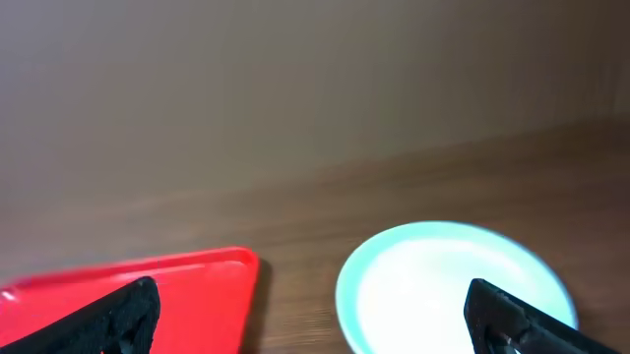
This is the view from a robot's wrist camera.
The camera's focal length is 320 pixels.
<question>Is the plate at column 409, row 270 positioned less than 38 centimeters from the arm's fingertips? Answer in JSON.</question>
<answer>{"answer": true}</answer>
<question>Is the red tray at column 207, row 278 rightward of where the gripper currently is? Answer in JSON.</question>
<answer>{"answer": false}</answer>
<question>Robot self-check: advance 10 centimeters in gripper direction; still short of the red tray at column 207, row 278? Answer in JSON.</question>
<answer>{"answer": true}</answer>
